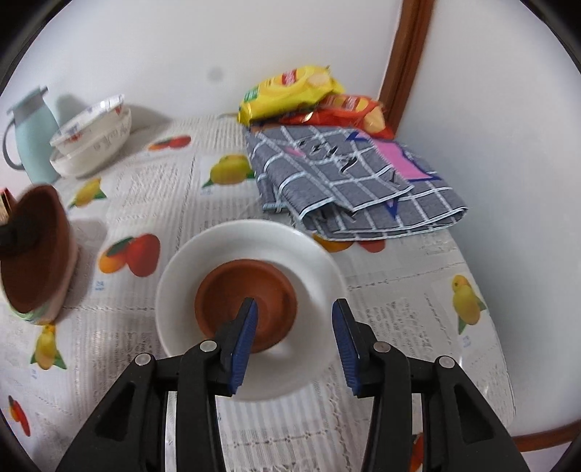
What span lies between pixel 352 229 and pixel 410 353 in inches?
5.20

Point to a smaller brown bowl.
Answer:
(251, 290)

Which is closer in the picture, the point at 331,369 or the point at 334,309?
the point at 334,309

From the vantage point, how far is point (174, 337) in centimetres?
11.2

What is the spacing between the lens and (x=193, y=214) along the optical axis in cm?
23.4

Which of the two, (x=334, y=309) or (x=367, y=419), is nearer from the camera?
(x=334, y=309)

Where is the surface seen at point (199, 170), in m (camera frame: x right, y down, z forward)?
(-0.133, -0.108, 0.280)

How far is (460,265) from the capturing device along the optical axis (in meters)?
0.227

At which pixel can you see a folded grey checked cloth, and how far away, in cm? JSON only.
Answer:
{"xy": [356, 181], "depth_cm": 25.0}

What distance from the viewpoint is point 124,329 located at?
15.0 centimetres

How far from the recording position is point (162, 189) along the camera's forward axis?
0.831ft

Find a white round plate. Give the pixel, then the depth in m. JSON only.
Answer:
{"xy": [320, 261], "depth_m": 0.153}

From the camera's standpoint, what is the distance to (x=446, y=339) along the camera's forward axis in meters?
0.170

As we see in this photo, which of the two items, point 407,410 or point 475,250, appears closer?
point 407,410

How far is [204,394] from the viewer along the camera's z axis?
0.052 metres

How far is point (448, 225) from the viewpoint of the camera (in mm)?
248

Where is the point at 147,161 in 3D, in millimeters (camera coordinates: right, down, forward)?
(-240, -140, 286)

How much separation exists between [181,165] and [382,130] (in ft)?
1.061

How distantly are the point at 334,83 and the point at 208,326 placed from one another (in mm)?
367

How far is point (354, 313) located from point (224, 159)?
0.845 ft
